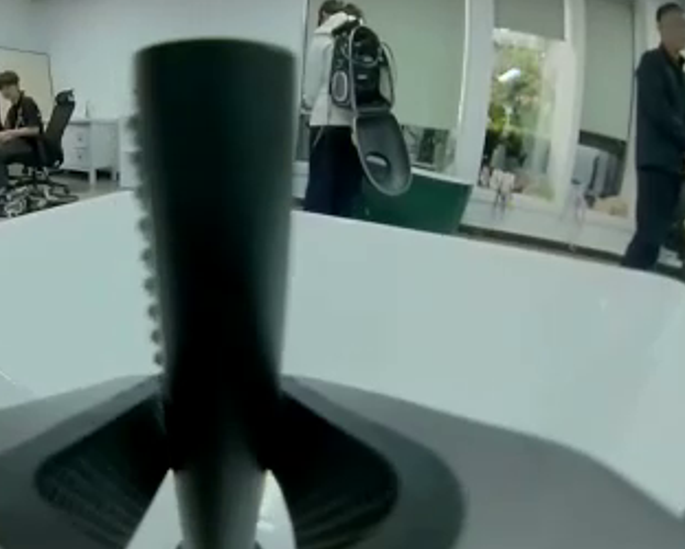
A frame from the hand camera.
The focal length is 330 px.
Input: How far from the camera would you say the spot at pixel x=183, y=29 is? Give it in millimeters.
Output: 2693mm.
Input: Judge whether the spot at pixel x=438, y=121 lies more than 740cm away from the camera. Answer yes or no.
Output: No.
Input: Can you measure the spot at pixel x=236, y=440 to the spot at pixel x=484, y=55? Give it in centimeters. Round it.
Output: 362cm.
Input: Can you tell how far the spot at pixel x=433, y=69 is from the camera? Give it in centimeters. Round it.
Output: 294cm.
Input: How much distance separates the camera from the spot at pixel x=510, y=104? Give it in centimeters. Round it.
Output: 298cm.
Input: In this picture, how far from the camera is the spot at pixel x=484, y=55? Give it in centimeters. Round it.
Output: 275cm.
